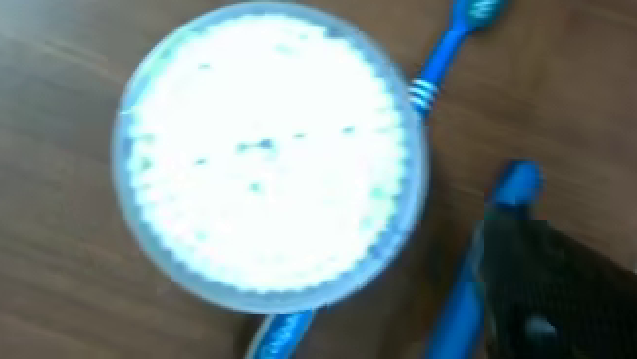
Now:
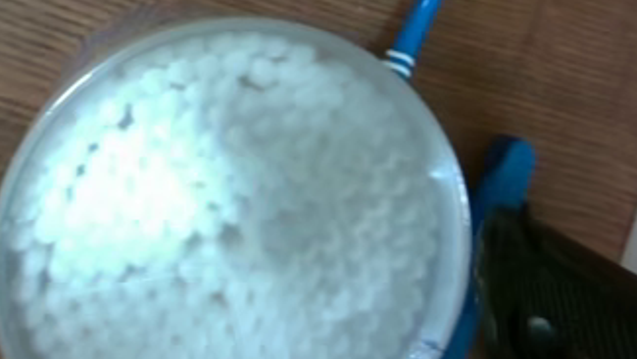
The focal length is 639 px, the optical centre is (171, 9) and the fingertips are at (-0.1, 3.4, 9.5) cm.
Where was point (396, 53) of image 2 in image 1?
[421, 82]
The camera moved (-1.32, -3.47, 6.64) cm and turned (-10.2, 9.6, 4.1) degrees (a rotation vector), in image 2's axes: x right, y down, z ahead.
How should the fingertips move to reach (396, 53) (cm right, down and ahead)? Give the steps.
Same point in image 1: (421, 82)
Lens distortion: small
Without the rotation = (421, 82) rotated by (10.2, -9.6, -4.1) degrees = (304, -46)
Disparity in y = -46 - 53 = -99 px
Pixels from centre = -46 - 9 = -55 px
Depth = (focal length × move down - pixels from centre × move ahead) / disparity = (639 × (-3.47) - (-55) × 6.64) / (-99) = (-2217.33 - (-365.2)) / (-99) = -1852.13 / (-99) = 18.7 cm
Right of the camera = (x - centre x) × depth / focal length = (396 - 171) × 18.7 / 639 = 6.6 cm
Down from the camera = (y - centre y) × depth / focal length = (53 - 9) × 18.7 / 639 = 1.3 cm
Offset = (right, down, depth) - fingertips = (6.6, 1.3, 18.7) - (-0.1, 3.4, 9.5) = (6.7, -2.1, 9.2) cm
Would closing now pinch that exact spot? no
